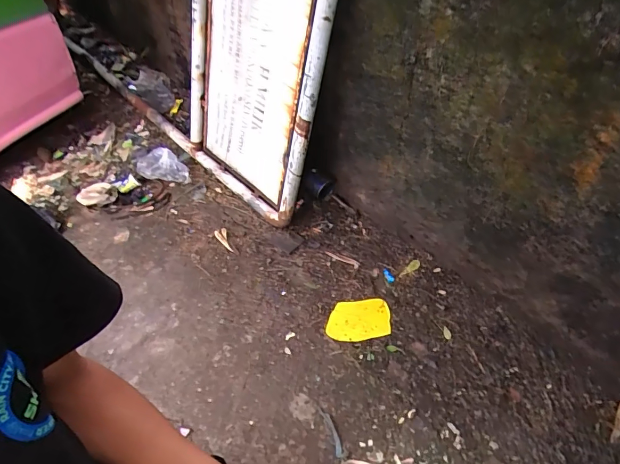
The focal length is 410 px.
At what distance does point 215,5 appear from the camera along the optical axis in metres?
1.429

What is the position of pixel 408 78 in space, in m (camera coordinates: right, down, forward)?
(0.279, -0.433, 1.163)

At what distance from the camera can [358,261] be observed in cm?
153.8

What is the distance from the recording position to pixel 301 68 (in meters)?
1.247

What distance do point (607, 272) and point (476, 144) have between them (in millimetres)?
476

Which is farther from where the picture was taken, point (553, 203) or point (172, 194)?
point (172, 194)

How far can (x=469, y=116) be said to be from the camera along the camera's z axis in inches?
43.07

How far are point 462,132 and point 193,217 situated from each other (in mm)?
1060

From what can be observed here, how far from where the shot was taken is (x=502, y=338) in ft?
4.403

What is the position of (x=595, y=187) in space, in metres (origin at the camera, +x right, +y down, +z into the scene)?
(0.674, -0.105, 0.973)

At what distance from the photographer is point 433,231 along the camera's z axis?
1.441m

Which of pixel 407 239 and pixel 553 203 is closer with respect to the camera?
pixel 553 203

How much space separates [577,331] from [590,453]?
0.328 m

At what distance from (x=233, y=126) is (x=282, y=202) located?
385 mm

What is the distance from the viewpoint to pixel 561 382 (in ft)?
4.124

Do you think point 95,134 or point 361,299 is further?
point 95,134

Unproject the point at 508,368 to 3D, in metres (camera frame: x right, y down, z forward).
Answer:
(0.623, 0.428, 1.292)

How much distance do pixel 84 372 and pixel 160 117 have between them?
5.923 ft

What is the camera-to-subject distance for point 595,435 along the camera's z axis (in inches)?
46.06

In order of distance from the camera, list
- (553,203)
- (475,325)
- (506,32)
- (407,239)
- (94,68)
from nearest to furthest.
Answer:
1. (506,32)
2. (553,203)
3. (475,325)
4. (407,239)
5. (94,68)

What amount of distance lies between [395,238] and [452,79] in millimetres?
656

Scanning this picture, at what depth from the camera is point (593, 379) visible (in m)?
1.244

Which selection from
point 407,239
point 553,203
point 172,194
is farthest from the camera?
point 172,194
